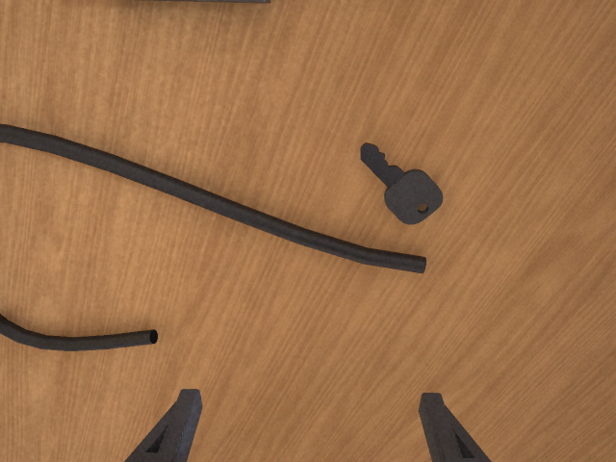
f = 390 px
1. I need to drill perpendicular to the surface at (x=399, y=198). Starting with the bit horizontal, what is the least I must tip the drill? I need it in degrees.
90
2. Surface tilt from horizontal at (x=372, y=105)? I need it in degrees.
0
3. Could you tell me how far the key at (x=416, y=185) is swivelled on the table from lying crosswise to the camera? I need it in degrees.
44
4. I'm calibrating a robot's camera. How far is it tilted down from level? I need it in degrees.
62
